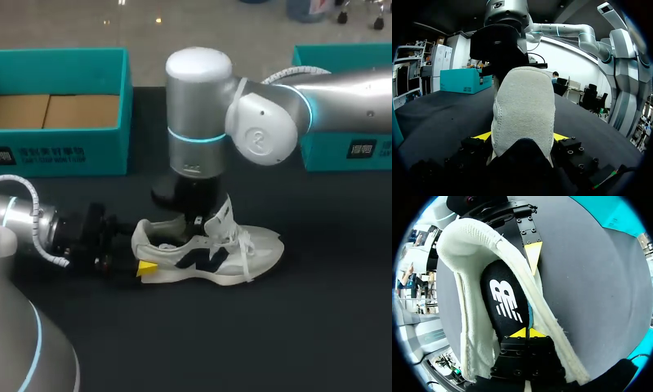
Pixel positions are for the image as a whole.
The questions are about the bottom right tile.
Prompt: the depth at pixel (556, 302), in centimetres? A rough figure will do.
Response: 13 cm

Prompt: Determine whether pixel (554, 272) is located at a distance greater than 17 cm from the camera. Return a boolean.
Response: False

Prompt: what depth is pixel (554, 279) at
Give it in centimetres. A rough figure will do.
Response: 12 cm

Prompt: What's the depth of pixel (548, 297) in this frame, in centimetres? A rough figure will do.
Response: 13 cm

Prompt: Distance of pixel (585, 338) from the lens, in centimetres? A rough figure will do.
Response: 11 cm

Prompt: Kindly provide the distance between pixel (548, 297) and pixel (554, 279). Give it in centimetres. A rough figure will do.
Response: 3 cm

